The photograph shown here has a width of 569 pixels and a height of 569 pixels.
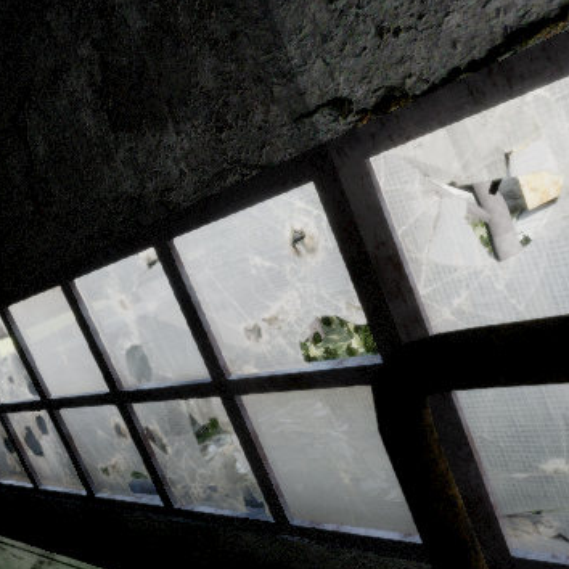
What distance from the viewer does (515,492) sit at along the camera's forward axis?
7288mm

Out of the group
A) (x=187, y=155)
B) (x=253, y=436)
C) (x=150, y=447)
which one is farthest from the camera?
(x=150, y=447)

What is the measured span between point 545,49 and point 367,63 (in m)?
0.66

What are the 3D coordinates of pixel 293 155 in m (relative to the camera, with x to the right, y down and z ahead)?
(0.03, -0.66, 2.66)

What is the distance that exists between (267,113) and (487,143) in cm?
2320

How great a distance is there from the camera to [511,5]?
203 cm

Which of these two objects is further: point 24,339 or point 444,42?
point 24,339

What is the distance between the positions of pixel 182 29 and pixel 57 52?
108 centimetres

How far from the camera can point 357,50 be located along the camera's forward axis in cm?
233

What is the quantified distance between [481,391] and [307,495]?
16.2 feet

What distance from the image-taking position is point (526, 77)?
2.12 m

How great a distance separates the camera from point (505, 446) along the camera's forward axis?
8611mm

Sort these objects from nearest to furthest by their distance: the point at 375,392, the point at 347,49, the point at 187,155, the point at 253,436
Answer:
the point at 375,392 → the point at 347,49 → the point at 187,155 → the point at 253,436

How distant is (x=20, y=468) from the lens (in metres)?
12.7

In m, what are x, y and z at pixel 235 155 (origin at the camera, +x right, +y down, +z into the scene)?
(-0.29, -0.71, 2.83)

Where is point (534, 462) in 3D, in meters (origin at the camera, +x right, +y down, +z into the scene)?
(3.32, 2.43, 7.55)

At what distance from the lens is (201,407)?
13.4 metres

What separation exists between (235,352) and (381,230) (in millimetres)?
12629

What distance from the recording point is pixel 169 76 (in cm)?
285

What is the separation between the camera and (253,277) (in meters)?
22.3

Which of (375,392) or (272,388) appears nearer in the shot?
(375,392)

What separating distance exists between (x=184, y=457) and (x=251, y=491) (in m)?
5.34
